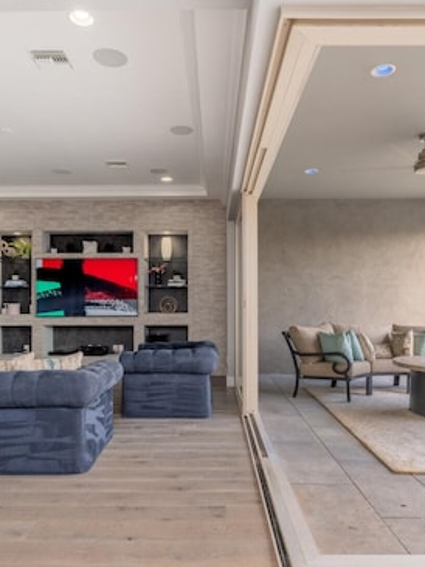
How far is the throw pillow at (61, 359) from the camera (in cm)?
365.2
